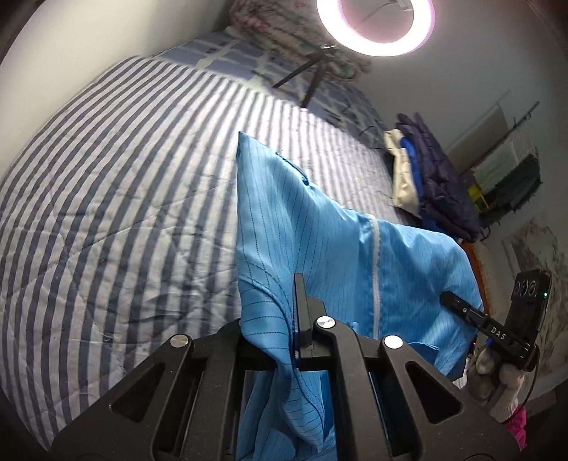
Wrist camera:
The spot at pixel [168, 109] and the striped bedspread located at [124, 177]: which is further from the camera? spot at pixel [168, 109]
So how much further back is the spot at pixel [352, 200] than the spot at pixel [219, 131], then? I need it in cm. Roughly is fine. 9
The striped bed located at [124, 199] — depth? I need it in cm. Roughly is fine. 18
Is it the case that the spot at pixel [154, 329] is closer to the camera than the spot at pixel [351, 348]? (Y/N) N
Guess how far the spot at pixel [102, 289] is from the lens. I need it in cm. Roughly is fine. 13
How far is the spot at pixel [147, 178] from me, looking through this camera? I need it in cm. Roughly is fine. 20
